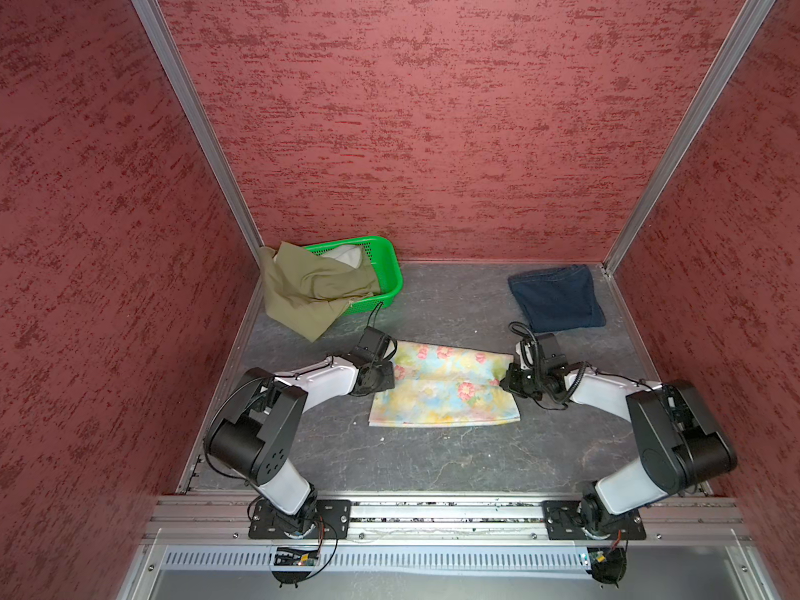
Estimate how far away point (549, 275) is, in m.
1.164
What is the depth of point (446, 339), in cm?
104.6
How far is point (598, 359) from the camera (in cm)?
101.6
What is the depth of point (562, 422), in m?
0.897
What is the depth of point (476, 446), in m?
0.856
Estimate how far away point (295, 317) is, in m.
0.976
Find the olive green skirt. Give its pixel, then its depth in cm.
(306, 291), 114.1 cm
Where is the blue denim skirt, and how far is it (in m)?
(551, 298), 1.124 m
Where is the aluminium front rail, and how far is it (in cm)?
(379, 518), 76.6 cm
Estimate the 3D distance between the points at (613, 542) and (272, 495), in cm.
67.1
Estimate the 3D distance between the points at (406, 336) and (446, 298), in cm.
19.1
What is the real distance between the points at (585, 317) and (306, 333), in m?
0.800
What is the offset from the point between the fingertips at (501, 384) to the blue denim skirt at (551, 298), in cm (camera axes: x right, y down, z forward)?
19.2, -22.5, 17.0
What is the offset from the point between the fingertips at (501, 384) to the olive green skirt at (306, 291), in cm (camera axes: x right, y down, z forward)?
-57.3, -24.8, 18.7
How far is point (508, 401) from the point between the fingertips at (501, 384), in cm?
6.8
